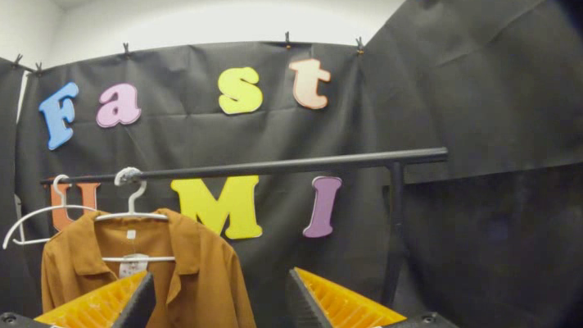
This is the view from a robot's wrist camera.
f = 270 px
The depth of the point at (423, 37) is 81.8 cm.
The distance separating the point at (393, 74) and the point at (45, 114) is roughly 166.3 cm.
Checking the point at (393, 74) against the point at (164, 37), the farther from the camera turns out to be the point at (164, 37).
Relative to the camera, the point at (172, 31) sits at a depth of 155.7 cm.
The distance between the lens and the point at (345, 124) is 117.2 cm.
